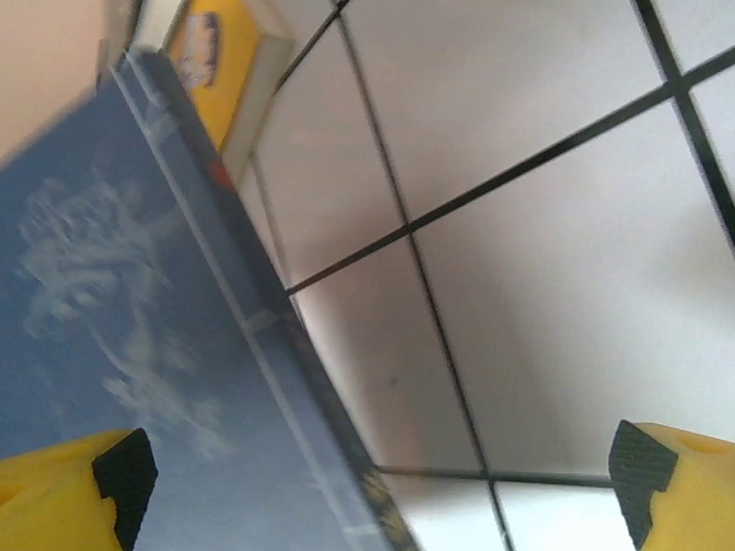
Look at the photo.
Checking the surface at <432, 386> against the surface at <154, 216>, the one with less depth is the surface at <154, 216>.
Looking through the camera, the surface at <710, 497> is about 7 cm away.
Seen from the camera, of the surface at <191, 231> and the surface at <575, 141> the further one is the surface at <575, 141>.
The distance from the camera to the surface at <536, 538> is 16 cm.
